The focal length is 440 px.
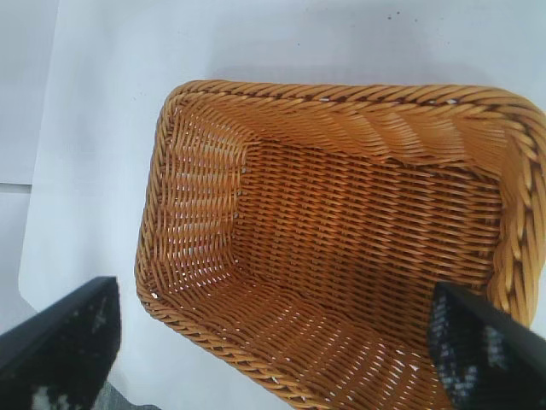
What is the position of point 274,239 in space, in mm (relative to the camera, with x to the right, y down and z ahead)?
(-1, 36, 372)

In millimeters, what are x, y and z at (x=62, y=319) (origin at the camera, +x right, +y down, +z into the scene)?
(-44, 26, 92)

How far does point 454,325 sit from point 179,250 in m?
0.29

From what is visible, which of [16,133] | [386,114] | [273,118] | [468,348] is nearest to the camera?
[468,348]

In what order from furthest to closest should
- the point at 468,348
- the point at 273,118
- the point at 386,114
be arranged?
the point at 273,118 → the point at 386,114 → the point at 468,348

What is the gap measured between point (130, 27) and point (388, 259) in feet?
1.36

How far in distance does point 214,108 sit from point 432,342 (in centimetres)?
26.6

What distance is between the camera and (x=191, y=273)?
0.38 metres

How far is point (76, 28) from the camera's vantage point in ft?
1.99

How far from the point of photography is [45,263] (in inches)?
25.27

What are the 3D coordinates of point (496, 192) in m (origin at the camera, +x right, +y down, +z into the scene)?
(0.135, -0.003, 0.269)

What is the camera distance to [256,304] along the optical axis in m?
0.35

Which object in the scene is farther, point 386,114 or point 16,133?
point 16,133

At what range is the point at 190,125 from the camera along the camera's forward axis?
353 millimetres

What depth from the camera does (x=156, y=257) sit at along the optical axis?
13.96 inches

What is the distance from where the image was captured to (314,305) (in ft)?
1.12

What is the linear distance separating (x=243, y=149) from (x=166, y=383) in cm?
27.0

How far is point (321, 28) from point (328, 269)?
193mm

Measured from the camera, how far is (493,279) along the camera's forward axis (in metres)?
0.22

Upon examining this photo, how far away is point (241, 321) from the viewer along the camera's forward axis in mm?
326

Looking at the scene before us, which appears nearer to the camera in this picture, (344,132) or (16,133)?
(344,132)

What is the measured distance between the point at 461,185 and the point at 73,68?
54.1 centimetres

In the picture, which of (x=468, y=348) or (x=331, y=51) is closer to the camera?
(x=468, y=348)
